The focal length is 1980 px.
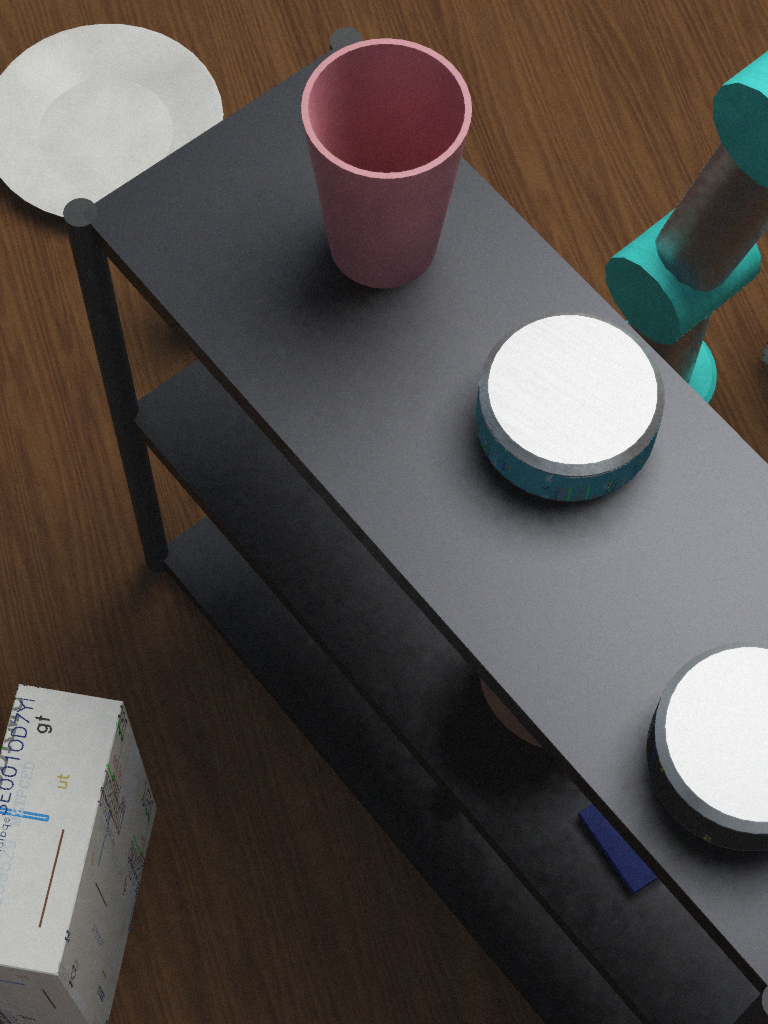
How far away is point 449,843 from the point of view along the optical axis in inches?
50.20

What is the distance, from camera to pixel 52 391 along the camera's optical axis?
142.8 centimetres

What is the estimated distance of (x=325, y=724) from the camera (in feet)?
4.291

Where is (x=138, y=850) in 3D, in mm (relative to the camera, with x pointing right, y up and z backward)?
(-155, -213, -1251)

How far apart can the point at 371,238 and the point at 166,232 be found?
0.119 meters

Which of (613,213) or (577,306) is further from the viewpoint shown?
(613,213)

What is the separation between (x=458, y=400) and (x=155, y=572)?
481 millimetres

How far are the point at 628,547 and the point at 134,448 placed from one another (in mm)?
395

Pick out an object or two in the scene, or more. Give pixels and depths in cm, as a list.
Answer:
- can (569,406): 89.9 cm
- plate (98,111): 152.7 cm

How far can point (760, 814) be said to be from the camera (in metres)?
0.820

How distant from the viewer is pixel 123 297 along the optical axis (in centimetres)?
146.2

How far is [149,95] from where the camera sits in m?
1.534

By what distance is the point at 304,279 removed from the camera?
966mm

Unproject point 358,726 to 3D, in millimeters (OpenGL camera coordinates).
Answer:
(-17, -141, -1308)

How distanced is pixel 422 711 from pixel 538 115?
2.022 ft

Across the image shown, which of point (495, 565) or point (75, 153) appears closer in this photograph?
point (495, 565)

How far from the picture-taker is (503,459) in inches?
35.59

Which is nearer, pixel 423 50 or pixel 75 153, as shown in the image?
pixel 423 50
